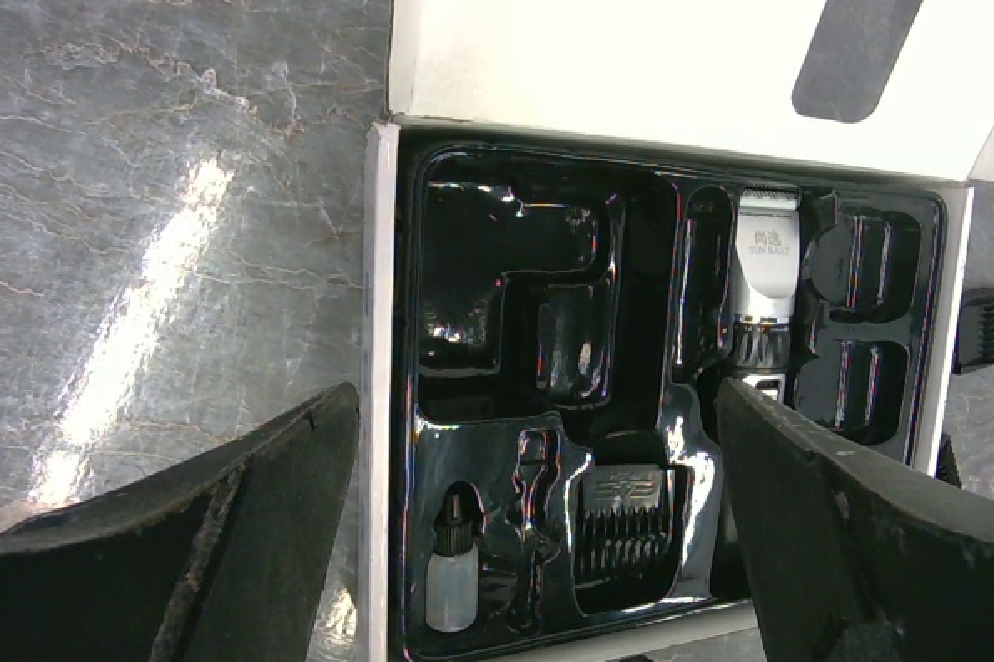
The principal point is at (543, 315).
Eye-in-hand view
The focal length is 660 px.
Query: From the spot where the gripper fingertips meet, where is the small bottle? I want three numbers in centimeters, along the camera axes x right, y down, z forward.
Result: (-3.1, 7.4, 9.5)
